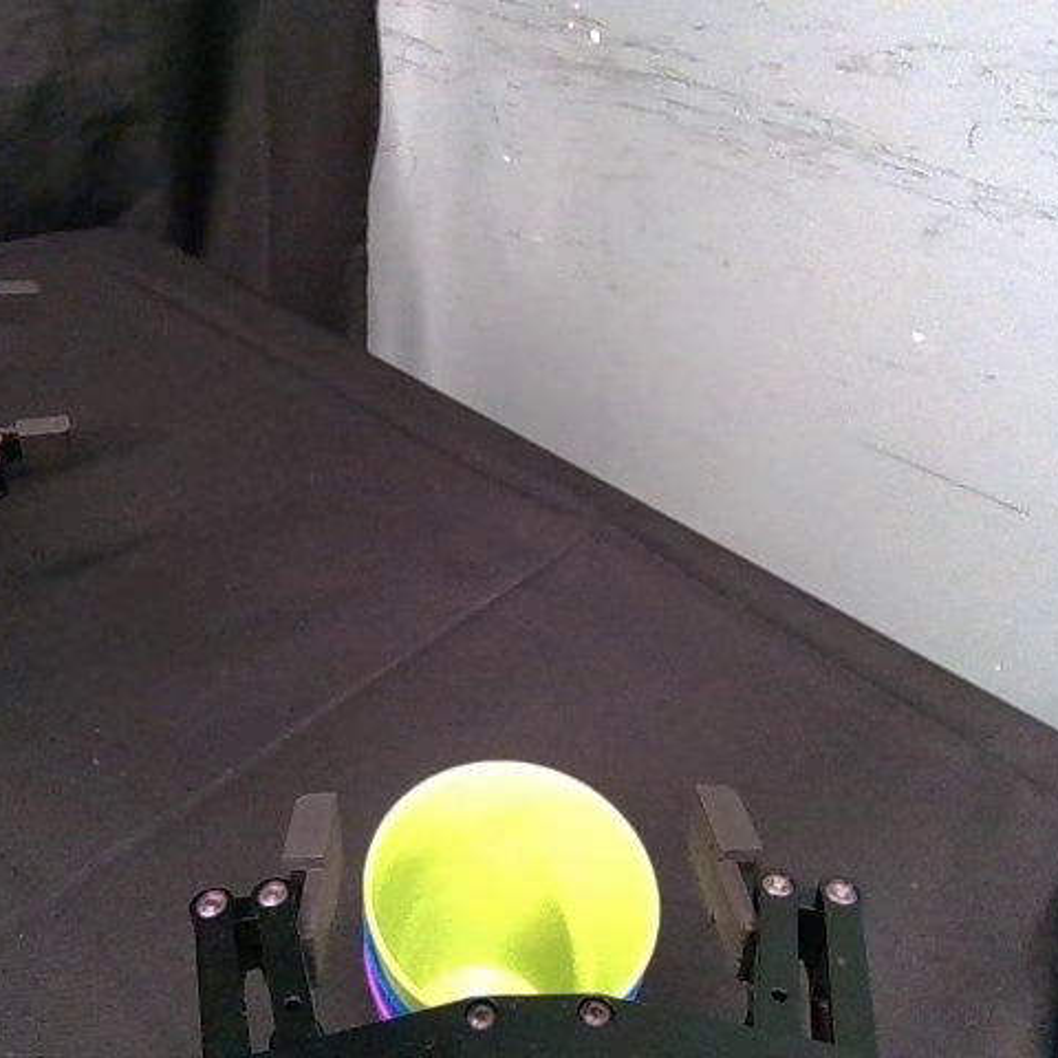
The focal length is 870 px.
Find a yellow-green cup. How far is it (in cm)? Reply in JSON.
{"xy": [508, 880], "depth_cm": 23.2}
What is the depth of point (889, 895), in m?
0.30
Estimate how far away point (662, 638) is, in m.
0.40
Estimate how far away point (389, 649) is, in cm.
38.4
